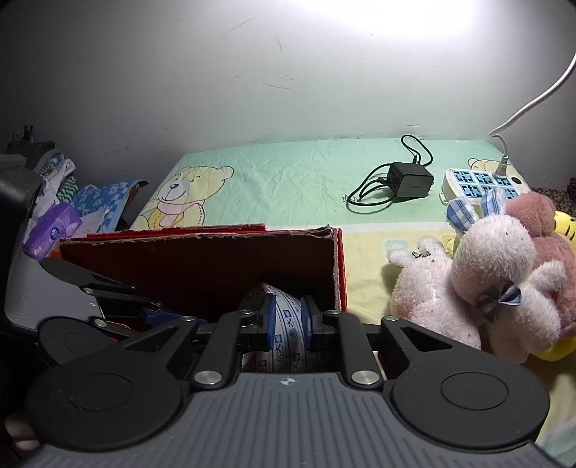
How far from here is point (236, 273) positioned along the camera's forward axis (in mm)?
217

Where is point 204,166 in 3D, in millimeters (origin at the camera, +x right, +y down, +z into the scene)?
(-180, -143, 540)

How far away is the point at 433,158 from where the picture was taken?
0.470 meters

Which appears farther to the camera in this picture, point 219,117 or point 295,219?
point 219,117

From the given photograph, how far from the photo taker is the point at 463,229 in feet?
0.728

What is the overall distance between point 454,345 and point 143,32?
67.5cm

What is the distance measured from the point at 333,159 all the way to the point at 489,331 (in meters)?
0.406

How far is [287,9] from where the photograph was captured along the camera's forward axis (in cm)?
37.0

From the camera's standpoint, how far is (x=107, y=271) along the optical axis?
0.234 meters

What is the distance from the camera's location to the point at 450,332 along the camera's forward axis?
6.79 inches

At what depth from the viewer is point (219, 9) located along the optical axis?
0.370 metres

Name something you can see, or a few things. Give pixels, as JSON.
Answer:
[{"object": "white cable", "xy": [533, 103]}, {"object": "yellow plush", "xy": [565, 223]}]

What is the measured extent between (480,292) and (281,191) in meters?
0.340

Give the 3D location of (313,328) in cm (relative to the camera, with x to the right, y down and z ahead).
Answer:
(0.9, 3.6, 9.7)

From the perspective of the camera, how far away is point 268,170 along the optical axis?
1.619ft

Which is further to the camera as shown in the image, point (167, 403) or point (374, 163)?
point (374, 163)

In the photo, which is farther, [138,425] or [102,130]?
[102,130]

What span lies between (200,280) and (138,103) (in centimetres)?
53.7
